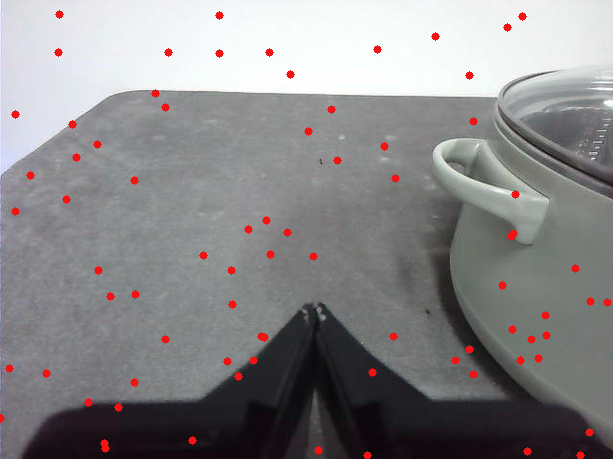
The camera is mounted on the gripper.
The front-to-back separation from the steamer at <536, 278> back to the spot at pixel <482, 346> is 7.5 centimeters.
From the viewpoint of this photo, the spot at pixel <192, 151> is 53.0 centimeters away.
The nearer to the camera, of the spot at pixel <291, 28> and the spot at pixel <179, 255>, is the spot at pixel <179, 255>.
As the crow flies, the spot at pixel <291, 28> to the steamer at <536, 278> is 61.8 centimeters.
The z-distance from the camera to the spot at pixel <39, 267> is 33.6 centimeters.
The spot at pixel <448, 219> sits 40.5 centimeters from the camera.
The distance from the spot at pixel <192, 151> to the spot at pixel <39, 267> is 23.9 centimeters.
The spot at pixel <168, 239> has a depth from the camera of 37.1 centimeters.
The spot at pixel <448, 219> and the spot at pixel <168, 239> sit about 25.3 centimeters from each other.
